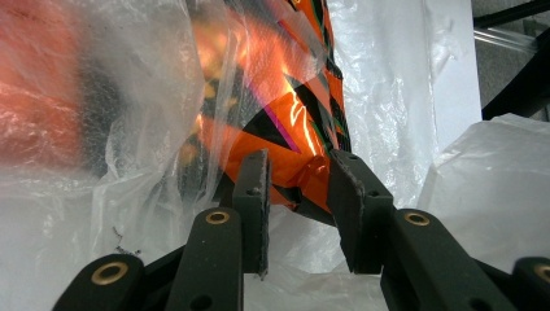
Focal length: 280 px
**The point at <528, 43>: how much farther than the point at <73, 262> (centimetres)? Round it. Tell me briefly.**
The point at <528, 43> sits 104 cm further back.

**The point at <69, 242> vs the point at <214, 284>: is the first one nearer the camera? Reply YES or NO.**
NO

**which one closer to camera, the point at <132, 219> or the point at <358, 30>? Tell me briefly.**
Pretty sure it's the point at <132, 219>.

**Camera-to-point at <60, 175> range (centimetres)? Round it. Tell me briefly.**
14 cm.

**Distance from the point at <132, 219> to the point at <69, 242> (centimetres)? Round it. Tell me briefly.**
They're about 4 cm apart.

